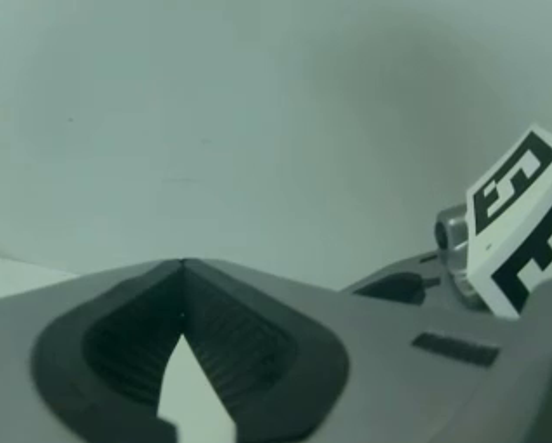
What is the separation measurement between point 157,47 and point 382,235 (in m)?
0.350

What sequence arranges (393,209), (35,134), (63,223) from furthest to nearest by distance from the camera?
(393,209)
(63,223)
(35,134)

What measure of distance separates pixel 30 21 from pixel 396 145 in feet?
1.428

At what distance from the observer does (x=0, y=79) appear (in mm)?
152

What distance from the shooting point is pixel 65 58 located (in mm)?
167

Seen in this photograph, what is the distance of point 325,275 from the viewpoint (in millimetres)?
381

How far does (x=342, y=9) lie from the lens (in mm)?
215

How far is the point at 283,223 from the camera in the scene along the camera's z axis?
0.325 meters

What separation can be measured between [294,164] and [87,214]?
25.1 cm

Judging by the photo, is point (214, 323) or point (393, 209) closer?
point (214, 323)

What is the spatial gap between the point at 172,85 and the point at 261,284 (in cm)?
21.2

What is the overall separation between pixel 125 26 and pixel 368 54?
0.826 feet

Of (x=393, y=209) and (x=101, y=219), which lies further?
(x=393, y=209)

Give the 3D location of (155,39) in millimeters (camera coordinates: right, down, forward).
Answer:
(-105, -169, 186)

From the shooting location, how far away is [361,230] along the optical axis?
353mm

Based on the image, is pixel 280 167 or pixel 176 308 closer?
pixel 176 308

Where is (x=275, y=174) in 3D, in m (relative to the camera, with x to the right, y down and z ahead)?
(0.000, -0.050, 0.291)

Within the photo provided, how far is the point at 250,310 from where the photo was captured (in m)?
0.079

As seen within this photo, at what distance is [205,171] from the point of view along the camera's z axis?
0.889 feet

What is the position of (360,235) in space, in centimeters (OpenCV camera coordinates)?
(10.6, 2.0, 35.6)

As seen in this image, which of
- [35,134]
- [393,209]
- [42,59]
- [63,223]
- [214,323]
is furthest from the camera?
[393,209]

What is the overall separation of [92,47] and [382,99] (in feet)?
1.027

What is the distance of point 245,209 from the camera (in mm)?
306
